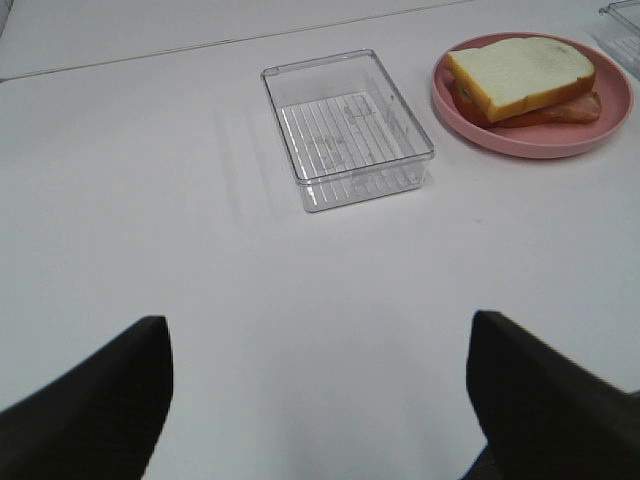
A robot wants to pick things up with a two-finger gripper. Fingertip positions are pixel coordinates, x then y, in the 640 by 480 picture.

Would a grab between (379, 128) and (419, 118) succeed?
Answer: Yes

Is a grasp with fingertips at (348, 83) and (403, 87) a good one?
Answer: No

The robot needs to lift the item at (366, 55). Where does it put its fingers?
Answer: [[269, 145], [293, 140]]

